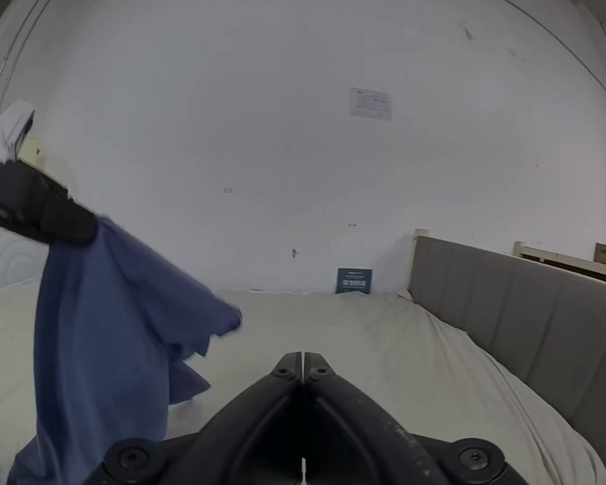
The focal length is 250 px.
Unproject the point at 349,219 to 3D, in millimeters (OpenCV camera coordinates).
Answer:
(228, -111, 1187)

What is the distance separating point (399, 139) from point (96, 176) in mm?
1734

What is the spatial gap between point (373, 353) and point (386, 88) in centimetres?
125.3

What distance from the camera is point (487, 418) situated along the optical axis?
1.011 feet

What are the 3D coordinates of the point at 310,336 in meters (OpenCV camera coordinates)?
(0.021, 0.282, 0.708)

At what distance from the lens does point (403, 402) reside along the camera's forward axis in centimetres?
41.3

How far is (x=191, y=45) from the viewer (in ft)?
3.361

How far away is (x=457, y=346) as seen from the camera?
57.1 centimetres

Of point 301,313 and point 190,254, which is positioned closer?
point 301,313

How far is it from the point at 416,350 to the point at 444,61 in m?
1.592

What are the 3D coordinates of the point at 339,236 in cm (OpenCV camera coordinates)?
(17.9, -3.0, 119.5)

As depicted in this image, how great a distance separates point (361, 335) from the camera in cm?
71.7

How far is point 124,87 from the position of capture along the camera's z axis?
3.399ft

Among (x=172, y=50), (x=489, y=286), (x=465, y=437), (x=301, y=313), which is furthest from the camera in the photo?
(x=172, y=50)

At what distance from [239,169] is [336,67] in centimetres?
74.5

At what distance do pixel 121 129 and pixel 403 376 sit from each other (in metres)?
1.706

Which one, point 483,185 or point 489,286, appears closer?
point 489,286

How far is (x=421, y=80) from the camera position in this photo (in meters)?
1.099

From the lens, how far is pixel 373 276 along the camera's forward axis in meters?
1.223

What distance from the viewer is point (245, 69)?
106.7 centimetres

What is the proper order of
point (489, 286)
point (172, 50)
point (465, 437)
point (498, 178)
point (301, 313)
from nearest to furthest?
1. point (465, 437)
2. point (489, 286)
3. point (301, 313)
4. point (172, 50)
5. point (498, 178)

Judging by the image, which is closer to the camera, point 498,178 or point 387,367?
point 387,367
